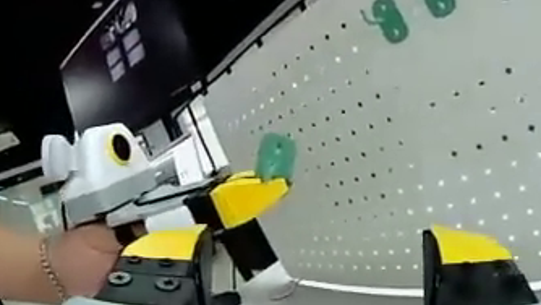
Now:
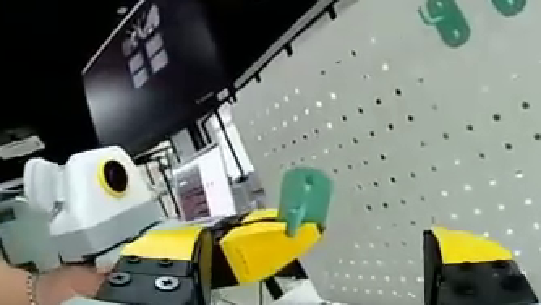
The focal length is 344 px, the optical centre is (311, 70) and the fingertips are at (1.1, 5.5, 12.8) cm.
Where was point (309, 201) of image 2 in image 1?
[278, 160]
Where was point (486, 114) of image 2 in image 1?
[443, 93]
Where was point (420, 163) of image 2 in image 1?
[373, 142]
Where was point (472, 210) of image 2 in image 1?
[422, 183]
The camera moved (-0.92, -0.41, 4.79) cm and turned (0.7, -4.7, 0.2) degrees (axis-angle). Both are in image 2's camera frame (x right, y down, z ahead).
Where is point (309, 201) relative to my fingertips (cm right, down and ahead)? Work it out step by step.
Same point in image 1: (278, 160)
Lens distortion: too large to triangulate
Depth ~ 16.9 cm
Right of the camera ~ -0.1 cm
Down from the camera ~ 6.8 cm
From the fingertips = (right, down, depth) - fingertips = (-0.1, 6.8, 16.9) - (1.1, 5.5, 12.8) = (-1.2, 1.3, 4.1) cm
Between the fingers? no
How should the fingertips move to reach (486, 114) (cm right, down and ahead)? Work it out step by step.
Same point in image 1: (443, 93)
Lens distortion: too large to triangulate
Depth ~ 24.1 cm
Right of the camera ~ 13.6 cm
Down from the camera ~ 3.4 cm
From the fingertips = (right, down, depth) - fingertips = (13.6, 3.4, 24.1) - (1.1, 5.5, 12.8) = (12.5, -2.1, 11.3) cm
Between the fingers? no
